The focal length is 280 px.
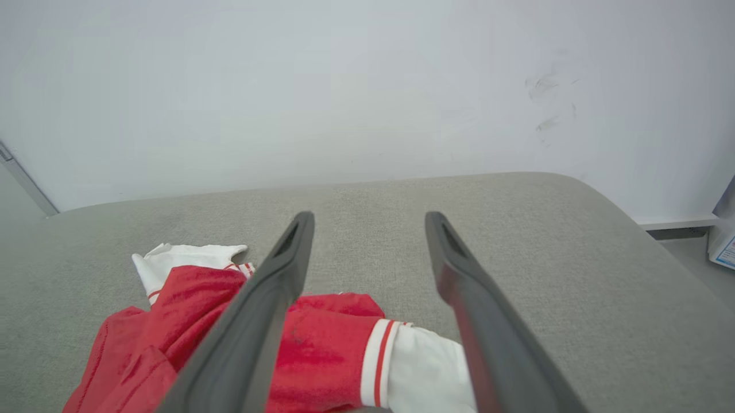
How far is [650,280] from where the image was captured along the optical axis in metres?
0.278

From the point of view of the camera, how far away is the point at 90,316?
1.006ft

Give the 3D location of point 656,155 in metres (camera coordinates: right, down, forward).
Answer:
(0.678, -0.112, 0.625)

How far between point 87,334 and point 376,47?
60.9 centimetres

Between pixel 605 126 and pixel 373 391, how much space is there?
0.729 m

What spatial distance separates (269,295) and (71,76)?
90.5cm

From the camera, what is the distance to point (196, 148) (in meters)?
0.692

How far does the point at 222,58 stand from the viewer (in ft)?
1.888

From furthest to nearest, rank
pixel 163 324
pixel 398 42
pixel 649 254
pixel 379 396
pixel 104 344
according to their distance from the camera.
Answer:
pixel 398 42 → pixel 649 254 → pixel 104 344 → pixel 163 324 → pixel 379 396

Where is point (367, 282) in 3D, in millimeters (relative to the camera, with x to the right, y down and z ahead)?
(2, 86, 303)

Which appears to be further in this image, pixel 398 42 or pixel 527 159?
pixel 527 159

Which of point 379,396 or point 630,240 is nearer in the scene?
point 379,396

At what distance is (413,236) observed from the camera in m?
0.357

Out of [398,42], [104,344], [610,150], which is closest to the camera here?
[104,344]

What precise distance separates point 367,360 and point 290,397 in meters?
0.061

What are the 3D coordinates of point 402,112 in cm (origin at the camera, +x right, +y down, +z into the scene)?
(8.1, -19.7, 61.1)

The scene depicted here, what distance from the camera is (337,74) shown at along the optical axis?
22.72 inches

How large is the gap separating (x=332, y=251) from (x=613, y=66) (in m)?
0.652

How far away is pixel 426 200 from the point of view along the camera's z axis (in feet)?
1.411

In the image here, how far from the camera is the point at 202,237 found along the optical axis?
41.0cm

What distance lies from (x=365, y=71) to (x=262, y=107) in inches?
9.56

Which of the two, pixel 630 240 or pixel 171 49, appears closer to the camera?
pixel 630 240

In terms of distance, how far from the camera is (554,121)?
0.598 meters
